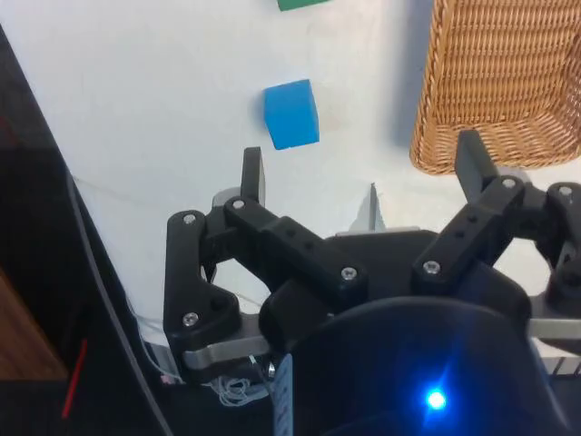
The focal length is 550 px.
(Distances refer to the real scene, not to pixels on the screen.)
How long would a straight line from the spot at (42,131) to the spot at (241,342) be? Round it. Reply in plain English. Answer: That's roughly 134 cm.
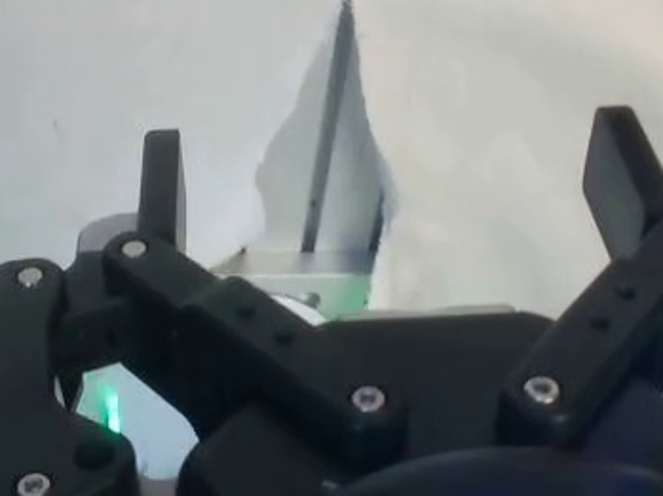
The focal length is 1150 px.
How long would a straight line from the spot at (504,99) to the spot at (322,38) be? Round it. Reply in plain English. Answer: That's roughly 11 cm.
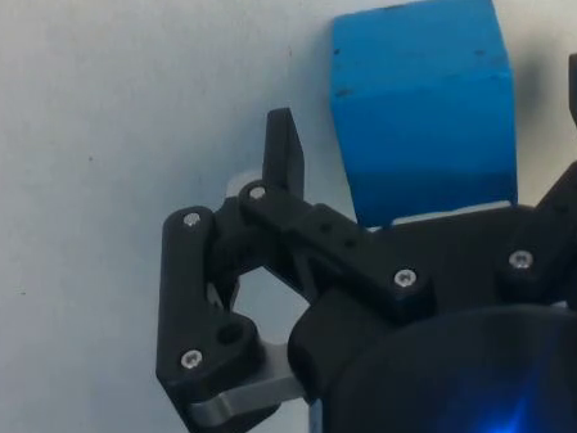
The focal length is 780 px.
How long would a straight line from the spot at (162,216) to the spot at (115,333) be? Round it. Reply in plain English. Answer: That's roughly 8 cm.
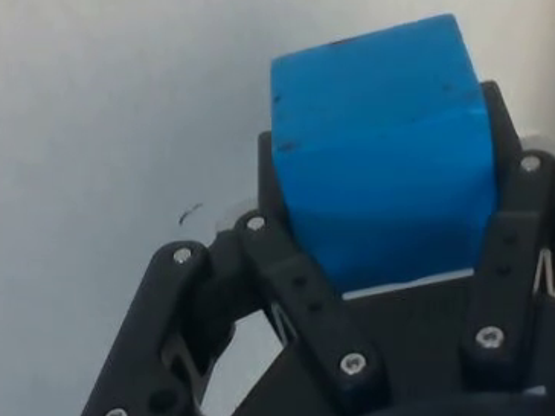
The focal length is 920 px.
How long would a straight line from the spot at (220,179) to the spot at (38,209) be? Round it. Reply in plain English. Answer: That's roughly 8 cm.
